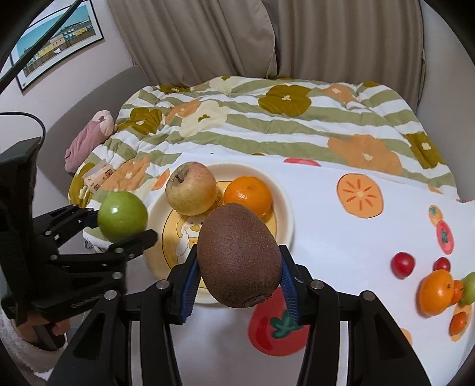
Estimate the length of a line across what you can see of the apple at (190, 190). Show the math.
True size ≈ 6.8 cm
Edge pixels: (173, 208), (210, 171)
Size in pixels = √((210 - 173)² + (208 - 171)²) = 52 px
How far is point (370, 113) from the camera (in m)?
0.537
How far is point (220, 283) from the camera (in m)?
0.092
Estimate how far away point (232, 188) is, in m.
0.218
